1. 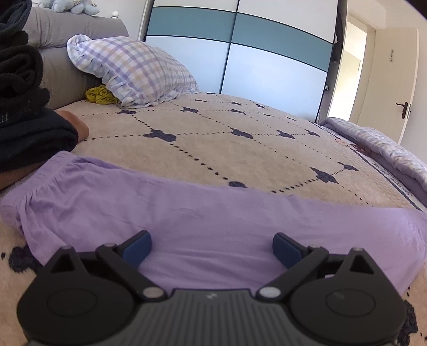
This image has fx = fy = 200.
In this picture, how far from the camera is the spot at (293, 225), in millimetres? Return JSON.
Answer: {"value_mm": 173}
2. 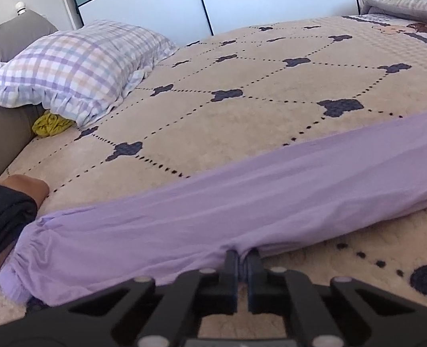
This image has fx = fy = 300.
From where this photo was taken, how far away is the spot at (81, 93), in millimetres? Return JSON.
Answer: {"value_mm": 645}
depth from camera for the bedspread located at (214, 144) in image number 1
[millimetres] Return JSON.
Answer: {"value_mm": 354}
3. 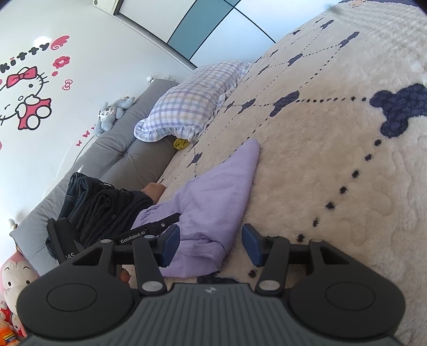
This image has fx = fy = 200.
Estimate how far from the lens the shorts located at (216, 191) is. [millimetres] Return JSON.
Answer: {"value_mm": 193}
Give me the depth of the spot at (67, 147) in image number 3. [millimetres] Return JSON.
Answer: {"value_mm": 919}
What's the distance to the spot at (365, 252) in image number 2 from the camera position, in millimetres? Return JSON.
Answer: {"value_mm": 166}
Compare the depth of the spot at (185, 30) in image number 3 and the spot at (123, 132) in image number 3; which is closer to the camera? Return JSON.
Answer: {"value": "spot at (123, 132) in image number 3"}
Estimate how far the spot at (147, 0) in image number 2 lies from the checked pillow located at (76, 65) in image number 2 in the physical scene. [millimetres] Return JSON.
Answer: {"value_mm": 1076}
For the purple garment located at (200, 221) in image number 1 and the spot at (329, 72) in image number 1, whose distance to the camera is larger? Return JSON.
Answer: {"value": "spot at (329, 72) in image number 1"}
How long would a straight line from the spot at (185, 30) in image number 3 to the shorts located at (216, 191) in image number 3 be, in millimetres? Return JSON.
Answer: {"value_mm": 1840}
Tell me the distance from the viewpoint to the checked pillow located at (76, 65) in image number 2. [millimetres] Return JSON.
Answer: {"value_mm": 650}
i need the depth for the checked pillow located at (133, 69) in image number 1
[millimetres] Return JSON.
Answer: {"value_mm": 513}
